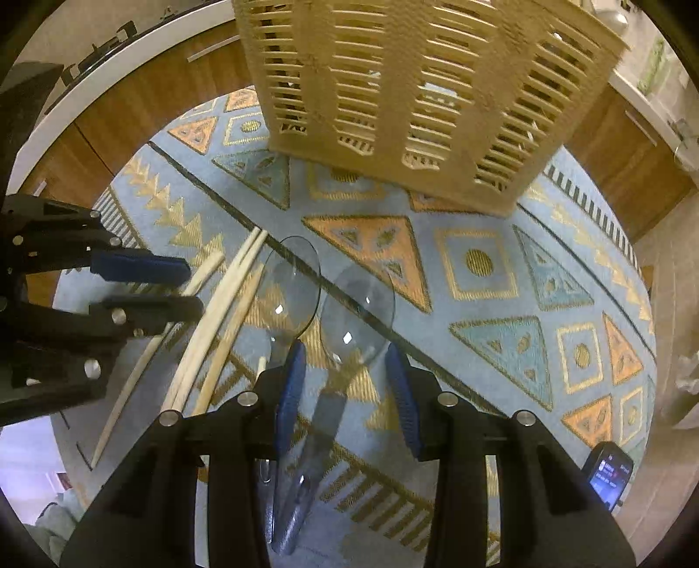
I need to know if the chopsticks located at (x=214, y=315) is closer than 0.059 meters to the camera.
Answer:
no
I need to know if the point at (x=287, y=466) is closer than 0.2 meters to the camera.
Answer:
yes
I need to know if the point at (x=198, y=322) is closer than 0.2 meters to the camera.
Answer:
yes
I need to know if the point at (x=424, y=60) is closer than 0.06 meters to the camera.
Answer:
no
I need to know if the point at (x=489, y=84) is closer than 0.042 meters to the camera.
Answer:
no
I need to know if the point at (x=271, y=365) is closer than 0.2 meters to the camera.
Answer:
yes
